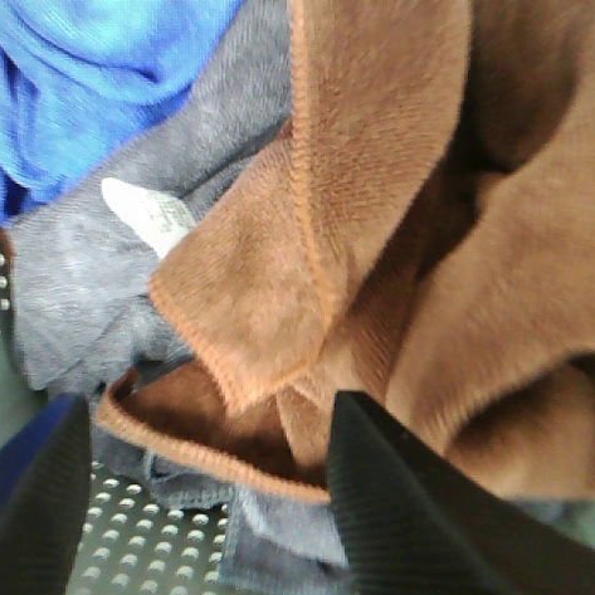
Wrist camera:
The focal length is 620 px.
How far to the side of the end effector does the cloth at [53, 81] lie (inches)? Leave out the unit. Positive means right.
-2.0
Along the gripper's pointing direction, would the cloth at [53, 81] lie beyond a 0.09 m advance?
Yes.
